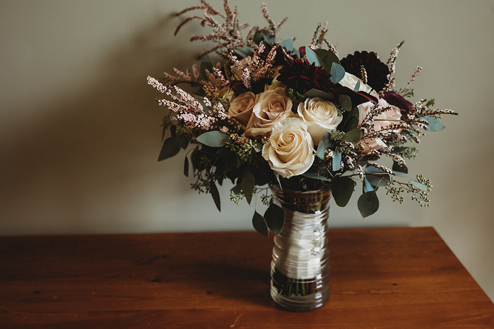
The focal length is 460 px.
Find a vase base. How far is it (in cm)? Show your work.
Location: (301, 300)
Endpoints: (273, 300), (328, 299)
Apparent span = √((328 - 273)² + (300 - 299)²) = 55 px
True span ≈ 9.7 cm
Distance = focal length · true span / apparent span = 460 · 9.7 / 55 = 81.1 cm
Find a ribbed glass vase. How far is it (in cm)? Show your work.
Location: (301, 250)
Endpoints: (298, 311), (304, 191)
Apparent span = √((304 - 298)² + (311 - 191)²) = 120 px
True span ≈ 21.1 cm
Distance = focal length · true span / apparent span = 460 · 21.1 / 120 = 80.9 cm
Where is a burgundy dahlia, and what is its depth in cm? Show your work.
Location: (305, 76)
Endpoints: (279, 71), (335, 85)
Apparent span = √((335 - 279)² + (85 - 71)²) = 58 px
True span ≈ 8.2 cm
Distance = focal length · true span / apparent span = 460 · 8.2 / 58 = 65.0 cm
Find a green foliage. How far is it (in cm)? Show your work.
Location: (411, 188)
Endpoints: (386, 189), (430, 191)
Apparent span = √((430 - 386)² + (191 - 189)²) = 44 px
True span ≈ 6.8 cm
Distance = focal length · true span / apparent span = 460 · 6.8 / 44 = 71.1 cm
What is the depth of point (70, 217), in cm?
107.2
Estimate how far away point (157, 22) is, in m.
0.953
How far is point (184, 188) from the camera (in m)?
1.056
